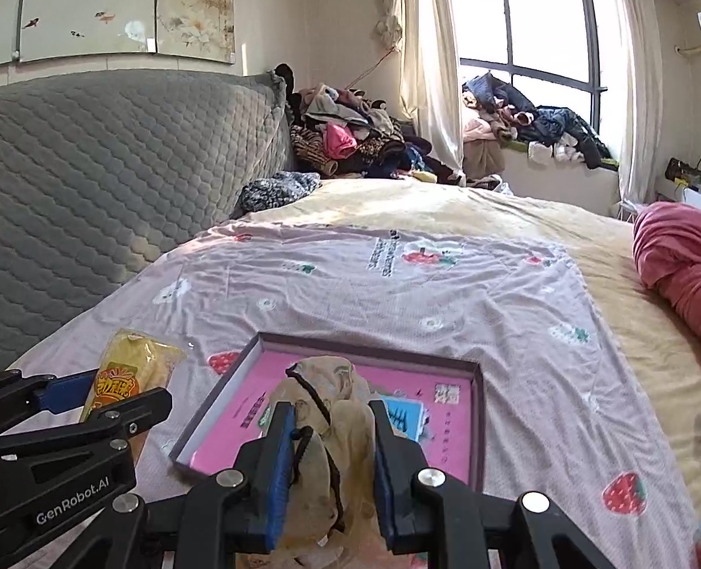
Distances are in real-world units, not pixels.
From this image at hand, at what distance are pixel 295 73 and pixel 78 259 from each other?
2084 mm

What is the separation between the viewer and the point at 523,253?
772 millimetres

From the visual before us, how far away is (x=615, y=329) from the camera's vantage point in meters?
0.505

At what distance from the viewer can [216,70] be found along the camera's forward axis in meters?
1.352

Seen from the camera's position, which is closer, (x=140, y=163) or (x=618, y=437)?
(x=618, y=437)

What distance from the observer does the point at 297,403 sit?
111mm

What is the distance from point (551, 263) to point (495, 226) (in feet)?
1.051

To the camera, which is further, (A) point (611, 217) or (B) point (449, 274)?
(A) point (611, 217)

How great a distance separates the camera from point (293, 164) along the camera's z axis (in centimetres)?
169.6

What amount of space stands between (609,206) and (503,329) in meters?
2.698

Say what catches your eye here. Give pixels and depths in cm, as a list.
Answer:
- beige drawstring pouch (329, 446): 9.2 cm
- packet (131, 373): 15.3 cm

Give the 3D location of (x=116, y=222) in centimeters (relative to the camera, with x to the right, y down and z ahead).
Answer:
(-58.2, -17.2, 71.9)

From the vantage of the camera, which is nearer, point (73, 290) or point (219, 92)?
point (73, 290)

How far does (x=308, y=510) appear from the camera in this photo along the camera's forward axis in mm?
82

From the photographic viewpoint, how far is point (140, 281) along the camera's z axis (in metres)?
0.651

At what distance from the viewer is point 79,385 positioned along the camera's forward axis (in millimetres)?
143

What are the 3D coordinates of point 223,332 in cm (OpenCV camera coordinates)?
(-19.9, 7.3, 51.5)

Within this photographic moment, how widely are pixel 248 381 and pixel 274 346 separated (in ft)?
0.225
